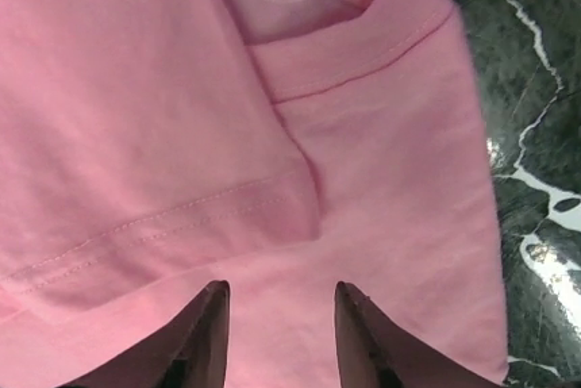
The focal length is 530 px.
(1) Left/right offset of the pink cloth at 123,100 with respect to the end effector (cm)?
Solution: left by 4.3 centimetres
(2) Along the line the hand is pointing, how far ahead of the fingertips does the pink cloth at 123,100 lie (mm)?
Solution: 38 millimetres
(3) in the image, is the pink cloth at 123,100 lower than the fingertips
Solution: no
